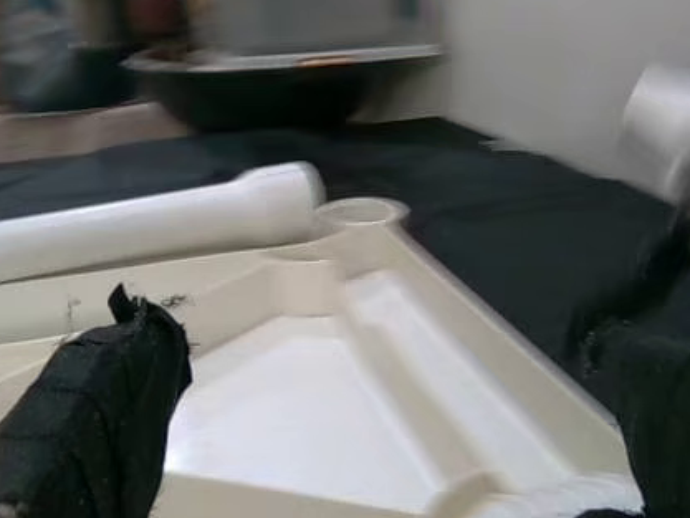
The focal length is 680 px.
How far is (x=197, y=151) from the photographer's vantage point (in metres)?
0.773

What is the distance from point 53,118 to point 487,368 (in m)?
0.948

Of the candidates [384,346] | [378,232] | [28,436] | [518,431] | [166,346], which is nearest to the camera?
[28,436]

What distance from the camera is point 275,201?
0.420 m

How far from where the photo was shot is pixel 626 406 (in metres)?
0.097

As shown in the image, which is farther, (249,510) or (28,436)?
(249,510)

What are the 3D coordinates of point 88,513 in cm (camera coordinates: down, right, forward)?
(2.6, -2.6, 7.0)

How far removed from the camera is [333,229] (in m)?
0.454

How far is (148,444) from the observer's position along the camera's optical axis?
88 mm

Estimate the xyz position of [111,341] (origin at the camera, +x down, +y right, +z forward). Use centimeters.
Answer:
(1.0, -2.9, 8.5)

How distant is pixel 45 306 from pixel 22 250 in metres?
0.037

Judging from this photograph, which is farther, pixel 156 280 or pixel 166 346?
pixel 156 280

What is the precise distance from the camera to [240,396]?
0.318 m

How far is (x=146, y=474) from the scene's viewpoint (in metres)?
0.087

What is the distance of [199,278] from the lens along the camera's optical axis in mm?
400

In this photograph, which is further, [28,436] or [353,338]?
[353,338]

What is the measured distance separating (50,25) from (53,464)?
43.97 inches

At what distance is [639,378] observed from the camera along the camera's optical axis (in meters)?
0.093

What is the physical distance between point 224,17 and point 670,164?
0.648 m

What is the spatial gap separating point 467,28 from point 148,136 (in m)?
0.568

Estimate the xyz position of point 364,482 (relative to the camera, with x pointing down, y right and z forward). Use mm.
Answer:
(87, 8, 264)

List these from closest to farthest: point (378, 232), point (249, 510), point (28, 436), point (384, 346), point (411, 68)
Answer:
point (28, 436) < point (249, 510) < point (384, 346) < point (378, 232) < point (411, 68)

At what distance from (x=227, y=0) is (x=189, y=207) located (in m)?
0.459
